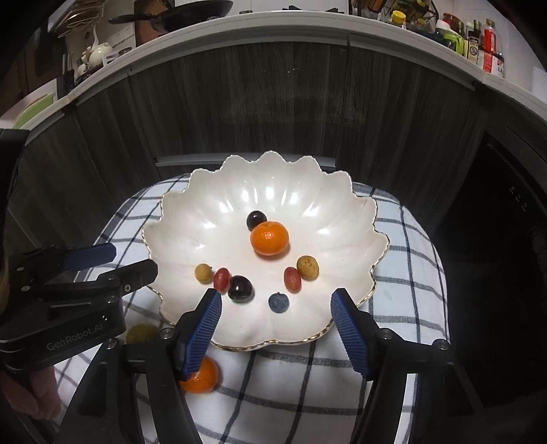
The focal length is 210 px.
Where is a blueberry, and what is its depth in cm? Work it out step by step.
Pixel: (278, 302)
Edge pixels: (268, 306), (289, 300)
Apparent size = sqrt((289 - 268)**2 + (306 - 300)**2) = 22 px
True size ~ 2.3 cm
Distance = focal length * true size / apparent size = 210 * 2.3 / 22 = 22.0 cm
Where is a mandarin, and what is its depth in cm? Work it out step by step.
Pixel: (269, 238)
Edge pixels: (250, 240), (289, 238)
Apparent size = sqrt((289 - 250)**2 + (240 - 238)**2) = 39 px
True size ~ 4.7 cm
Distance = focal length * true size / apparent size = 210 * 4.7 / 39 = 25.3 cm
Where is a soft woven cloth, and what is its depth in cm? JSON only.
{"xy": [406, 273], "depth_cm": 24.2}
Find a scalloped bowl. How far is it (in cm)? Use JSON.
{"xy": [342, 212], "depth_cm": 27.7}
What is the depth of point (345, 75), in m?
0.350
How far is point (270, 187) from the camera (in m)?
0.327
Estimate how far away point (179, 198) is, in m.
0.278
